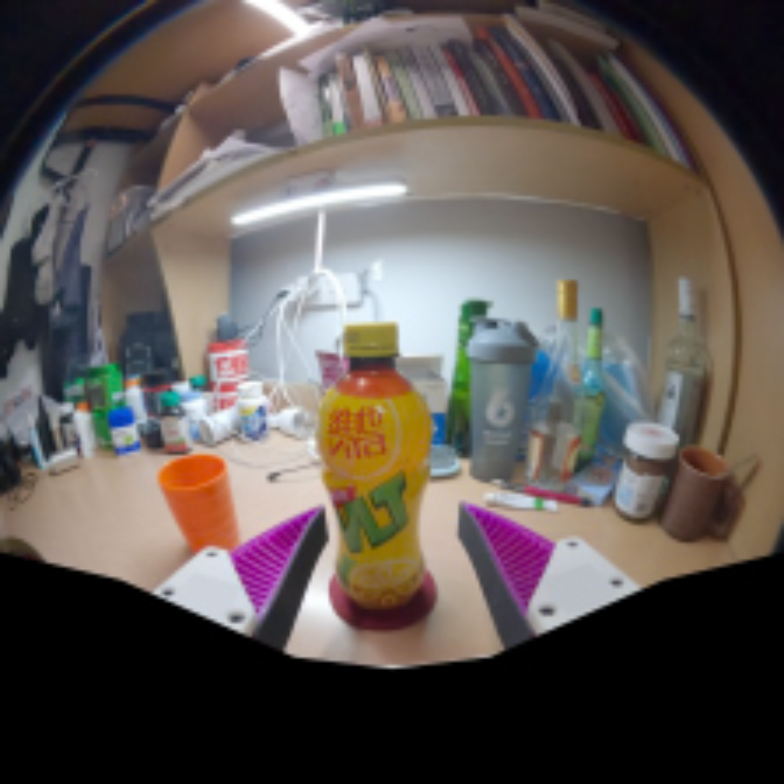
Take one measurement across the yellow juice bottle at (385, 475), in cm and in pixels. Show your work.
Physical size ≈ 5.6 cm
Opposite edges: (324, 478), (429, 474)
Size in the image = √((429 - 324)² + (478 - 474)²) = 105 px
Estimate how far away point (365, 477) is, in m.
0.145
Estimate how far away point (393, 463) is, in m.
0.145
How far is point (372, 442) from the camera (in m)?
0.140
